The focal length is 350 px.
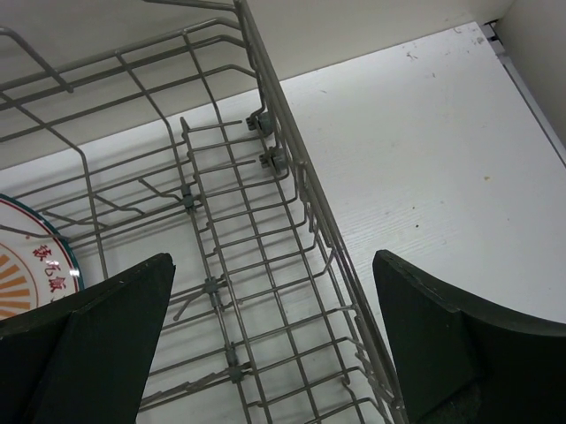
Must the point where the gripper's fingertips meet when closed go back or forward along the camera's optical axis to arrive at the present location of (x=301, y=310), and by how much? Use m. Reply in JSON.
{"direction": "forward", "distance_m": 0.239}

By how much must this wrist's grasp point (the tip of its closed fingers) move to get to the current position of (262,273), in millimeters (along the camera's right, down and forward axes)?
(-20, 48, 252)

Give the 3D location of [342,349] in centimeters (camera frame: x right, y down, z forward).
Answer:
(6.3, 14.6, 37.6)

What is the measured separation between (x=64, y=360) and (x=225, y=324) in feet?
1.06

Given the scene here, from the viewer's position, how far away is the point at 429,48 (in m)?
0.47

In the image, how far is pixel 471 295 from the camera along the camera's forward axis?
0.302 ft

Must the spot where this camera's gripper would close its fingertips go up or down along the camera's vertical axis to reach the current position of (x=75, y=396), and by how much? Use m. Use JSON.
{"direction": "down", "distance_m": 0.023}

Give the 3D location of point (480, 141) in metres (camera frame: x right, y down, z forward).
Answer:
(0.246, -0.091, 0.434)

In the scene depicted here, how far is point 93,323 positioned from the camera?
88 mm

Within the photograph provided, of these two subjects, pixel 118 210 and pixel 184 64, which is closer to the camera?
pixel 184 64

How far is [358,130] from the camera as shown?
44.4cm

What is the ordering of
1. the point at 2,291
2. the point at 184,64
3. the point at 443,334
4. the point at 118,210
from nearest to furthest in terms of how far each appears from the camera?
the point at 443,334
the point at 2,291
the point at 184,64
the point at 118,210

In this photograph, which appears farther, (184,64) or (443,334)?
(184,64)

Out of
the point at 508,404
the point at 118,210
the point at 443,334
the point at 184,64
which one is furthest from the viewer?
the point at 118,210

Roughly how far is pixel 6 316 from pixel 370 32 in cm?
49.7

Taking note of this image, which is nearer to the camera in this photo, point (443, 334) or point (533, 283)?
point (443, 334)

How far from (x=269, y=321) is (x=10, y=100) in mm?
334

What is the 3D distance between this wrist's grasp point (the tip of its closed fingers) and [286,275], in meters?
0.26

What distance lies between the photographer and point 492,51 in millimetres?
469

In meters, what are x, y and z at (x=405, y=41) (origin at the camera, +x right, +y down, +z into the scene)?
(0.165, -0.237, 0.474)

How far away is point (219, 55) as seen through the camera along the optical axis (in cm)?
38.4

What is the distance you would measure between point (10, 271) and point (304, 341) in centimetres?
30.1

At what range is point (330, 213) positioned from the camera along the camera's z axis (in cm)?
18.0

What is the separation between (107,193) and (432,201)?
39.8cm

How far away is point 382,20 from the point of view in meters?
0.42

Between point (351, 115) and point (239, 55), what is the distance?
0.16 meters

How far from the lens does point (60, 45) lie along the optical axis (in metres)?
0.31
